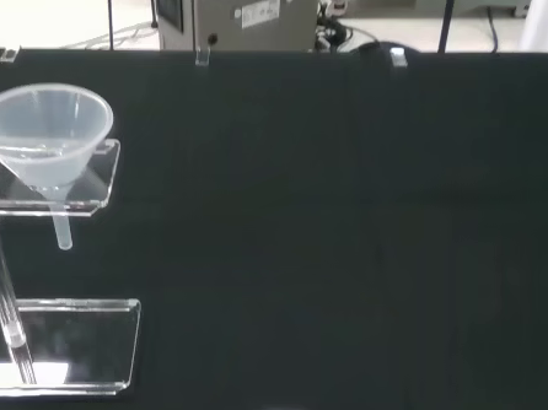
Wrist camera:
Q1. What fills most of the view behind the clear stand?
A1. A plain dark sheet or panel

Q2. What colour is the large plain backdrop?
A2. Black or very dark grey

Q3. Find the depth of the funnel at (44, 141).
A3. Around 0.504 m

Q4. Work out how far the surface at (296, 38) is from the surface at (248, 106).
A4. Around 1.185 m

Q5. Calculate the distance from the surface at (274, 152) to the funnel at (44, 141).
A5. Around 0.387 m

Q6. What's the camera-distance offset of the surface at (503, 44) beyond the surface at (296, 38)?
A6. Around 0.359 m

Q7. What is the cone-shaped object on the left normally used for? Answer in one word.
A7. Pouring

